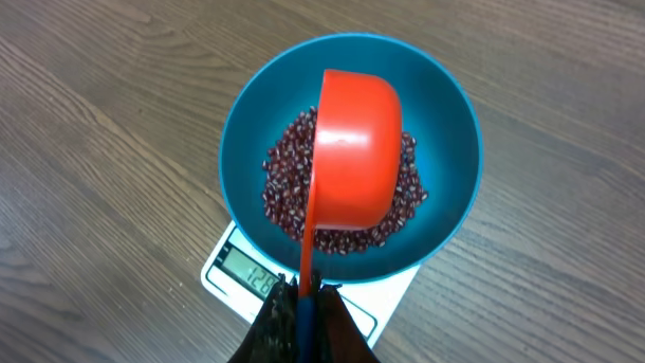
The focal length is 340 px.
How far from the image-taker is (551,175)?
29.8cm

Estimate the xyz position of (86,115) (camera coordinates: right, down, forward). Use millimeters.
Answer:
(-264, -73, 373)

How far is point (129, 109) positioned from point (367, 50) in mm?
274

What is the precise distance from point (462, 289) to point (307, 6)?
324mm

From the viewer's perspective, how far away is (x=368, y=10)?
364 millimetres

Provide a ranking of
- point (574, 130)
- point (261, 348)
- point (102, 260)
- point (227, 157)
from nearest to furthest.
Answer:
point (261, 348)
point (227, 157)
point (574, 130)
point (102, 260)

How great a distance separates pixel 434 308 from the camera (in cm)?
28.2

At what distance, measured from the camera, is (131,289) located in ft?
1.037

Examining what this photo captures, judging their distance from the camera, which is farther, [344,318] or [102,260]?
[102,260]

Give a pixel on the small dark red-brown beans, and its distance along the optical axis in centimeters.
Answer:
(287, 194), 25.8 centimeters

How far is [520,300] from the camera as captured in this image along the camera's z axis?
0.277 meters

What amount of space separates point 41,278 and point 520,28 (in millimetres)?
533

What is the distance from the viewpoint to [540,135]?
308 millimetres

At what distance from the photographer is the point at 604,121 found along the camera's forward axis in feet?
1.000

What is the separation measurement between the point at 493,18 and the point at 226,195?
0.316 m

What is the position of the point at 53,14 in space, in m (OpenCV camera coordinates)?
(-0.341, -0.212, 0.419)

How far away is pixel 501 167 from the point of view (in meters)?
0.305

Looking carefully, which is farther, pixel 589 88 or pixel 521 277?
pixel 589 88
